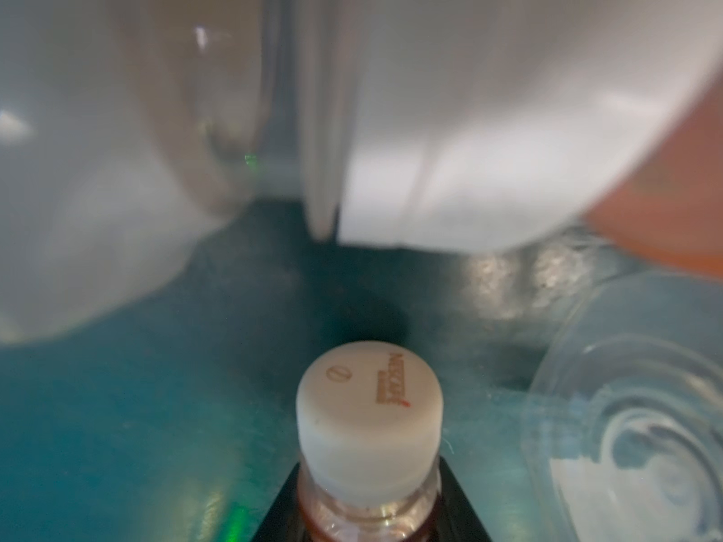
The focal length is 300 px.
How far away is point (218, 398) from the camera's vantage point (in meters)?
0.09

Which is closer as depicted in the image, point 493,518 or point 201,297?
point 201,297

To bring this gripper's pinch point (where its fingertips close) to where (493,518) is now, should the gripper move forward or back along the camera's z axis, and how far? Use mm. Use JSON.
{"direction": "forward", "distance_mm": 35}

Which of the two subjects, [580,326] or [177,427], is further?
[177,427]

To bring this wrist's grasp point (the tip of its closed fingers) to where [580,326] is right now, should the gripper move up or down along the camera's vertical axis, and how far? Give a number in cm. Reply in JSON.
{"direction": "up", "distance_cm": 4.5}

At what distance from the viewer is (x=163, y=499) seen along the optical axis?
0.14 metres

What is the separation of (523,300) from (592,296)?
0.56 inches

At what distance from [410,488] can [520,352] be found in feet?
0.13

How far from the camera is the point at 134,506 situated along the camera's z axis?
0.14 m

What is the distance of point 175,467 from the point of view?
12.0cm

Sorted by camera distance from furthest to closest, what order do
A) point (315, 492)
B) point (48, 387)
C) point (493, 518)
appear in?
point (493, 518) > point (48, 387) > point (315, 492)

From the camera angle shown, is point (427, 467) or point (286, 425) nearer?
point (427, 467)

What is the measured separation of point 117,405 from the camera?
99mm

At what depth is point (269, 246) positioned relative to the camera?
6.6cm

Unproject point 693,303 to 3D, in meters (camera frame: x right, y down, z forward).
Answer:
(0.072, 0.007, 0.064)

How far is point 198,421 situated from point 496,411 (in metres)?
0.10

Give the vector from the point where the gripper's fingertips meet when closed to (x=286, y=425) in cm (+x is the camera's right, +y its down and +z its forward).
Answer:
(-2.6, -0.9, 0.9)

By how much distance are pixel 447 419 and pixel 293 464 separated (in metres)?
0.06

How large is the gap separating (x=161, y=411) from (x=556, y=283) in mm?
122

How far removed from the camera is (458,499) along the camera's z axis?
2.76 inches

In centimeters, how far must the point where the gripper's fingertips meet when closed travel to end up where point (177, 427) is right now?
6.7

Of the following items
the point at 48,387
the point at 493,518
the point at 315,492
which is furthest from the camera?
the point at 493,518

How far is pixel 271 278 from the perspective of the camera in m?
0.07

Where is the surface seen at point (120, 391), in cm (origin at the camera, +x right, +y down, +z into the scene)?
(-7.7, 3.6, 9.5)

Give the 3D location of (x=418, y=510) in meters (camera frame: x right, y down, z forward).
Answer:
(0.012, 0.048, 0.062)

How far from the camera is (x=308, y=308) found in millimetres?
74
